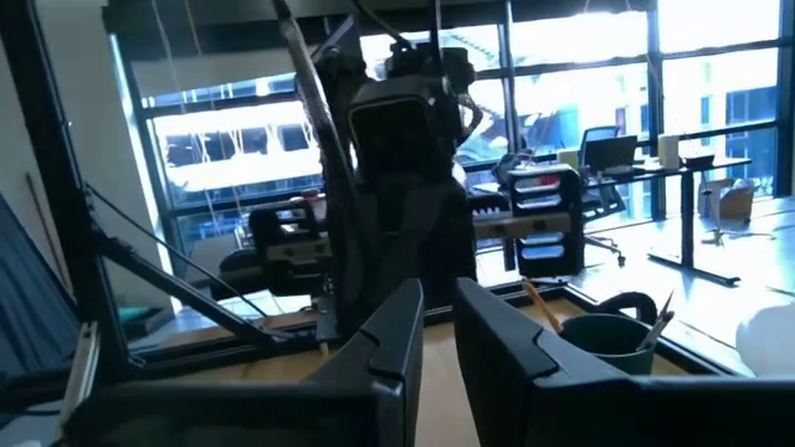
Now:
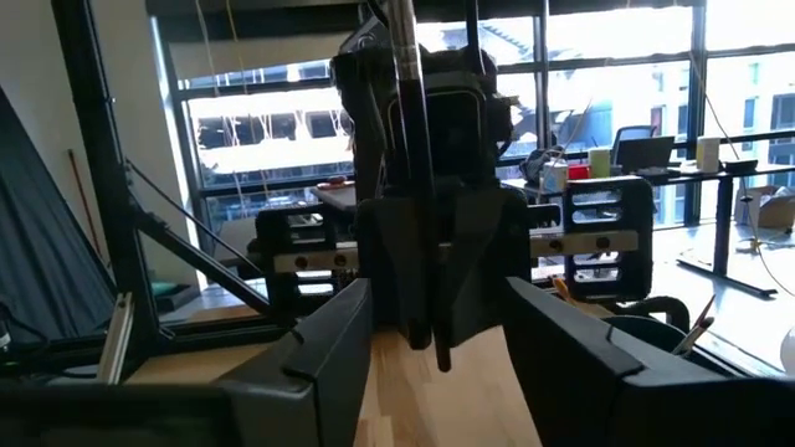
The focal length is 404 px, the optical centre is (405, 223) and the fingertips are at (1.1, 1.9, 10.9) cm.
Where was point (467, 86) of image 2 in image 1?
[415, 93]
